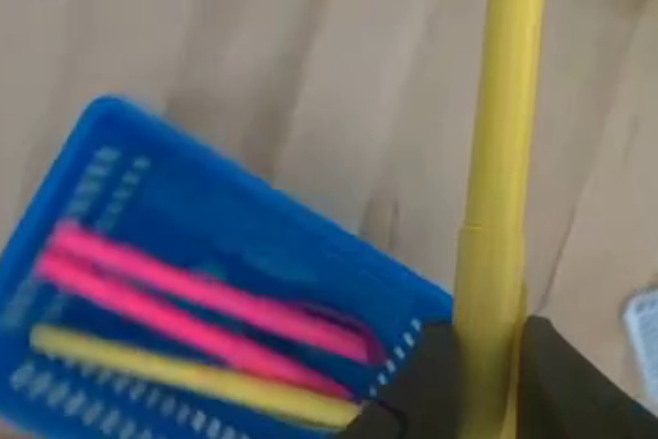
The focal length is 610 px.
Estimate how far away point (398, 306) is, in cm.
26.6
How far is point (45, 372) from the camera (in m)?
0.22
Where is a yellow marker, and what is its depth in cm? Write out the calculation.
Position in the image: (497, 130)
Endpoints: (460, 239), (526, 243)
Size in the image = √((526 − 460)² + (243 − 239)²) = 66 px
True size ≈ 1.1 cm
Distance = focal length × true size / size in the image = 610 × 1.1 / 66 = 10.2 cm
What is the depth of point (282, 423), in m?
0.26
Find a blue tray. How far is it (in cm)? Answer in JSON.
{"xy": [87, 169], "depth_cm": 20.7}
